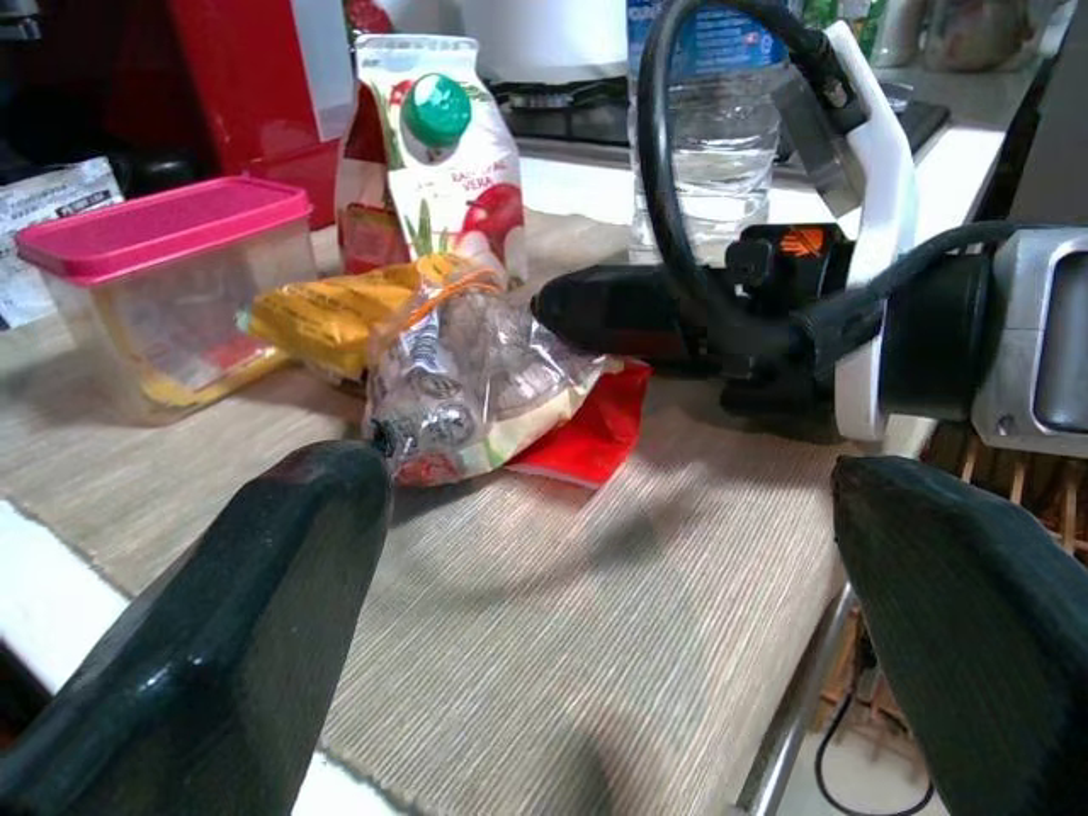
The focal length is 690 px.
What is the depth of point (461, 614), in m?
0.17
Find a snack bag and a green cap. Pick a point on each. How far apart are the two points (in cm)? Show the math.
Snack bag: pixel (429, 177), depth ≈ 28.6 cm
Green cap: pixel (436, 114), depth ≈ 28.1 cm
Offset in the image plane ≈ 2.5 cm
Depth offset = 28.6 − 28.1 = 0.5 cm
Total distance = √(offset in the image plane² + depth offset²) = √(2.5² + 0.5²) = 2.5 cm
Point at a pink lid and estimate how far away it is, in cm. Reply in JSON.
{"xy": [104, 245], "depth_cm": 21.9}
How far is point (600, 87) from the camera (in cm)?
65.2
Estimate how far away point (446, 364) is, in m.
0.20
